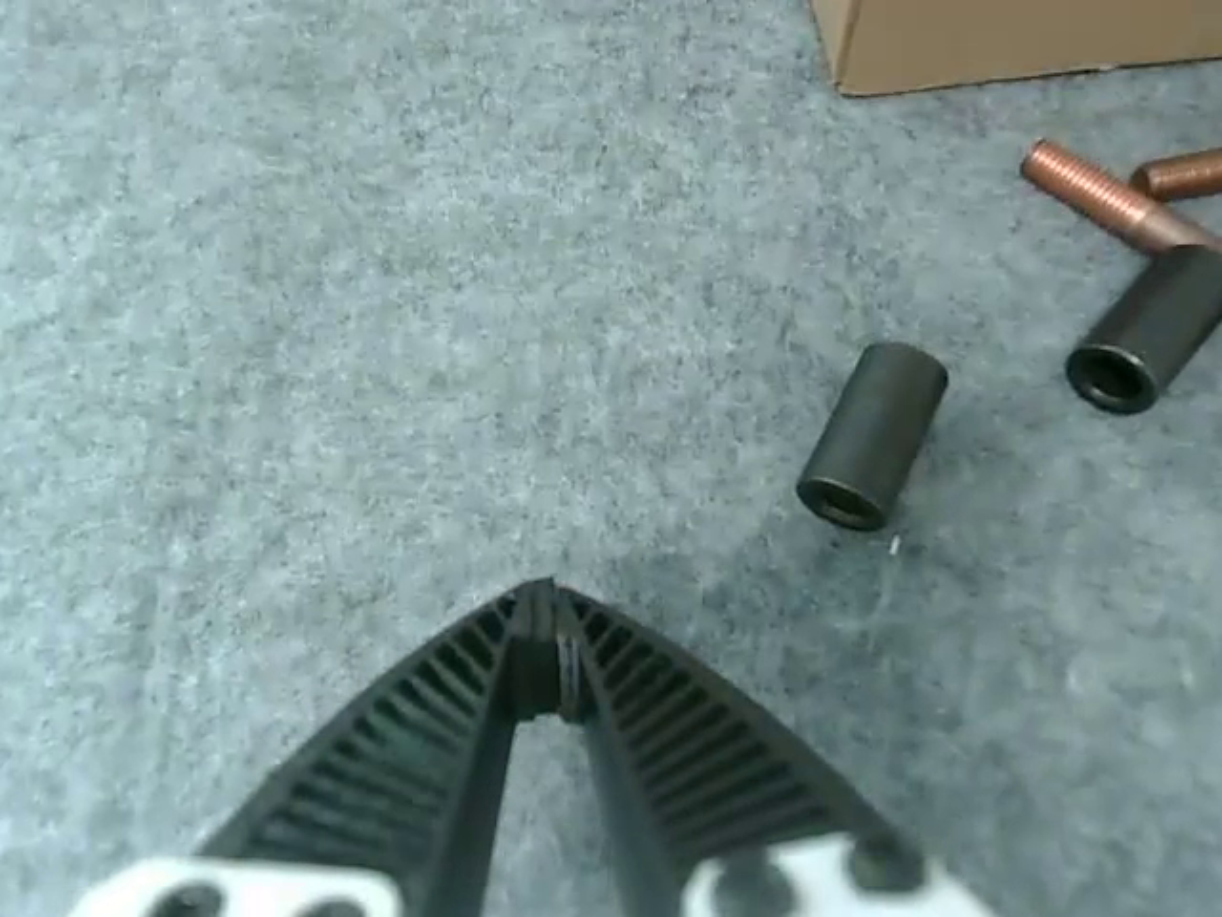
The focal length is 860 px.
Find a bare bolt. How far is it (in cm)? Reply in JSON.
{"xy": [1108, 191], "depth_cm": 19.0}
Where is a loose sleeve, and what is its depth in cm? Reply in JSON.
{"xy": [875, 436], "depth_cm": 16.1}
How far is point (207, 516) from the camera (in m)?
0.177
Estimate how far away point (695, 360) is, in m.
0.186
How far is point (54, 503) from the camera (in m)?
0.180
